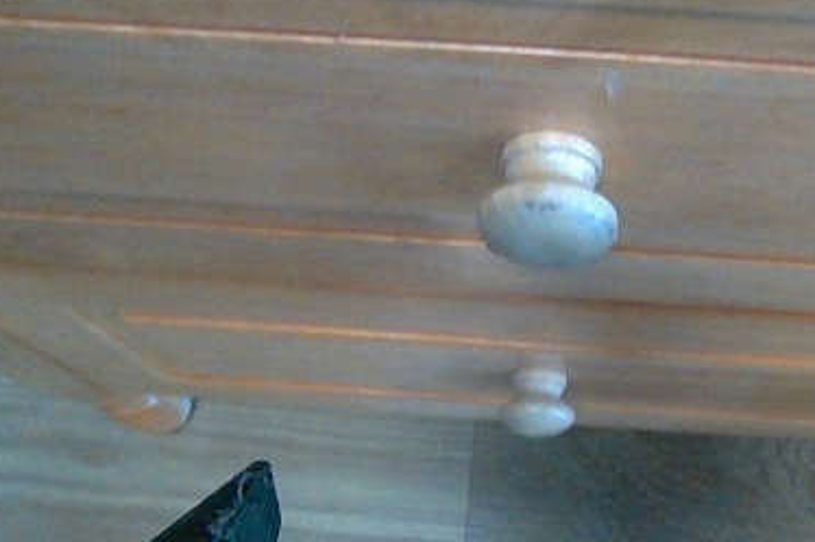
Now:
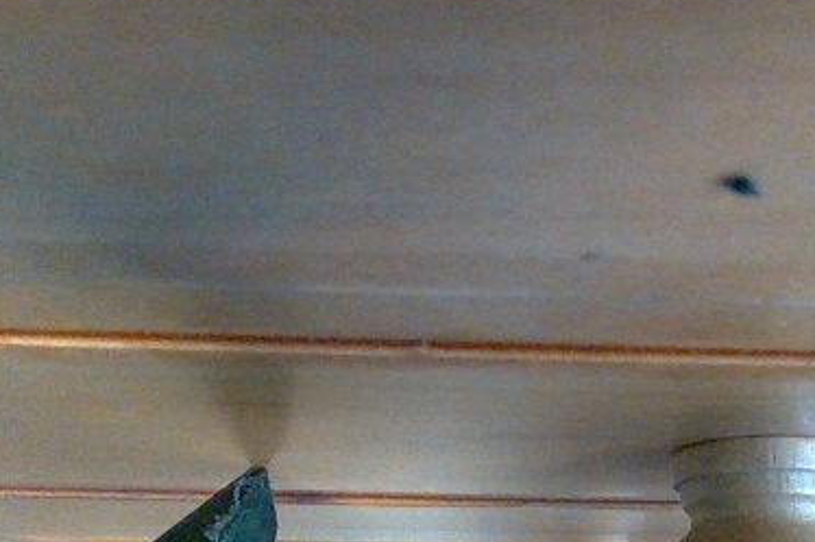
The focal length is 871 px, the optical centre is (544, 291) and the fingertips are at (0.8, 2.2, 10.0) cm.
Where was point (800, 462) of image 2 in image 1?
[560, 145]
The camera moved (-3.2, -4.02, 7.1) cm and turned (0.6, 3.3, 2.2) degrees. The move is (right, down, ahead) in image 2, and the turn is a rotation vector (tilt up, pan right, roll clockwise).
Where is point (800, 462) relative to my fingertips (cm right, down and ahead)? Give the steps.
Match in image 1: (560, 145)
Lens distortion: small
Without the rotation = (560, 145) rotated by (-0.6, -3.3, -2.2) degrees = (504, 155)
Parallax in y = 155 - 462 = -307 px
Pixels from centre = 155 - 291 = -136 px
Depth = (focal length * move down - pixels from centre * move ahead) / parallax = (871 * (-4.02) - (-136) * 7.1) / (-307) = (-3501.42 - (-965.6)) / (-307) = -2535.82 / (-307) = 8.3 cm
Right of the camera = (x - centre x) * depth / focal length = (800 - 544) * 8.3 / 871 = 2.4 cm
Down from the camera = (y - centre y) * depth / focal length = (462 - 291) * 8.3 / 871 = 1.6 cm
Offset = (right, down, depth) - fingertips = (2.4, 1.6, 8.3) - (0.8, 2.2, 10.0) = (1.6, -0.6, -1.7) cm
Between the fingers? maybe
